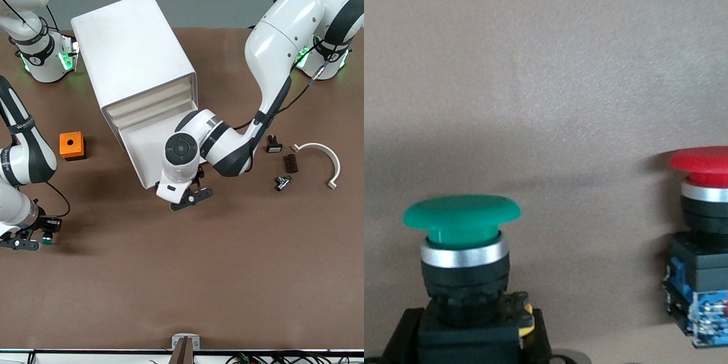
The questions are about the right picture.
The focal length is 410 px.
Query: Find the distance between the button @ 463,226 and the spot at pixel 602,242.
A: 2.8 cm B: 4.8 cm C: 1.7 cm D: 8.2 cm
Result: D
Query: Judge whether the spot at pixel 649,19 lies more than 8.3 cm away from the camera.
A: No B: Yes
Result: B
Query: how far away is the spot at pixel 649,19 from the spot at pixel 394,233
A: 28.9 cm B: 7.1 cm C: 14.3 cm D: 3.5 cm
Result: C
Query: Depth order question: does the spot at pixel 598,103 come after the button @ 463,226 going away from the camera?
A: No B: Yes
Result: B
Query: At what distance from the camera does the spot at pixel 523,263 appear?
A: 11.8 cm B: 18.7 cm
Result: B
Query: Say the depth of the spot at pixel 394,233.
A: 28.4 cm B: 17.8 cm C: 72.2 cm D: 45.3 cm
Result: B
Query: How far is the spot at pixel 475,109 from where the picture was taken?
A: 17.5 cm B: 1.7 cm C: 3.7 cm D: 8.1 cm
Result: A
